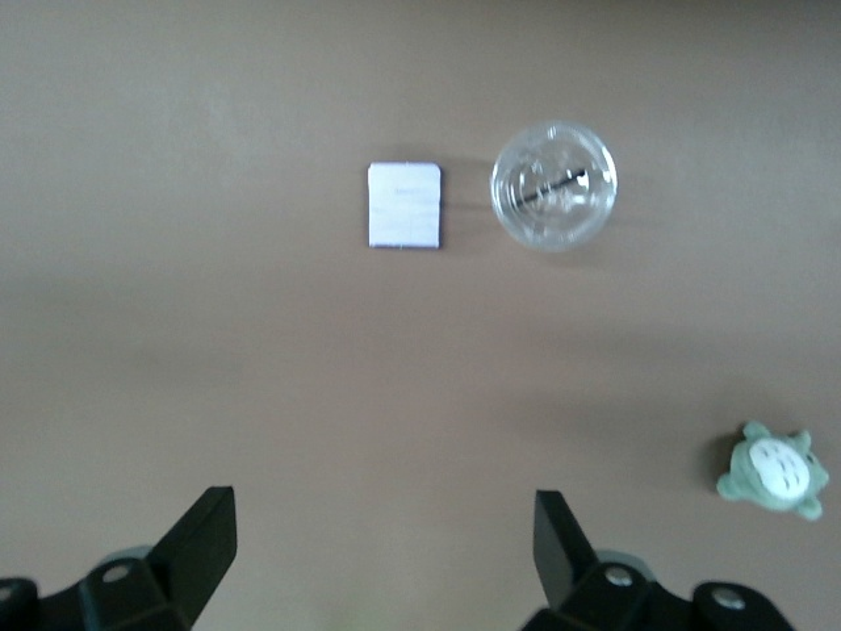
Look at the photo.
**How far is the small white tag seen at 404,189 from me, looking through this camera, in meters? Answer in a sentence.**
The camera is separated from the small white tag seen at 404,189 by 0.537 meters.

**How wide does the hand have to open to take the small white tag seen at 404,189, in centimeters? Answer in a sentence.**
The real width of the small white tag seen at 404,189 is roughly 7.4 centimeters.

